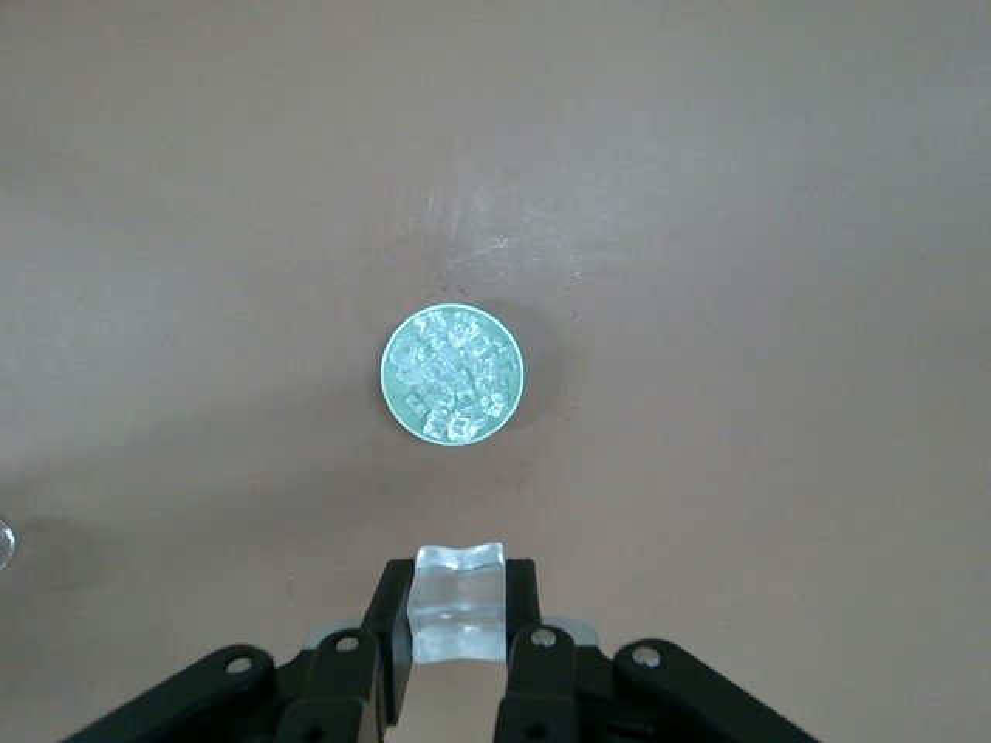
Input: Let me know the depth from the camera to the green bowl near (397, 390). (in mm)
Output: The depth is 572 millimetres.
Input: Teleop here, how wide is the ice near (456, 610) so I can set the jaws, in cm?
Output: 2.4 centimetres or so.
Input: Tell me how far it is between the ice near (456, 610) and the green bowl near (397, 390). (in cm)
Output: approx 44.2 centimetres
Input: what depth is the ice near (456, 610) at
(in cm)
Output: Approximately 14.0 centimetres.
